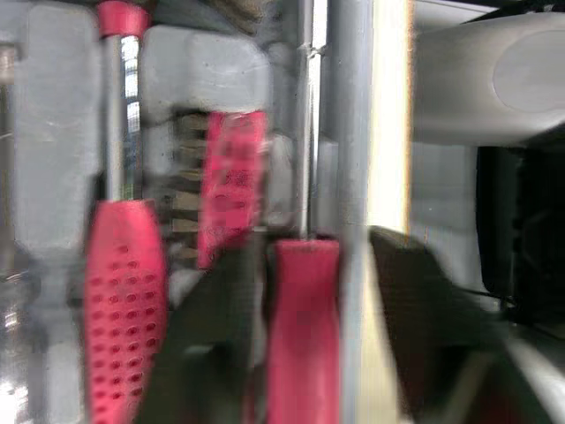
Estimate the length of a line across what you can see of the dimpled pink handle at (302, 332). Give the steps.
True size ≈ 2.0 cm
Opposite edges: (270, 332), (337, 332)
Size in the image = 337 - 270 = 67 px
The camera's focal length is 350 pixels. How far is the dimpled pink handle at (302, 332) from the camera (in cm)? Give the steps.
Depth = focal length · true size / size in the image = 350 · 2.0 / 67 = 10.4 cm
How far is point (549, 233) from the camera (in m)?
0.25
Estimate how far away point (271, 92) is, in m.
0.11
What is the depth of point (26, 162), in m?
0.09
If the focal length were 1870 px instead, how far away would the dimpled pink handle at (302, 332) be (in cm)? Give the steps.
Depth = focal length · true size / size in the image = 1870 · 2.0 / 67 = 55.8 cm
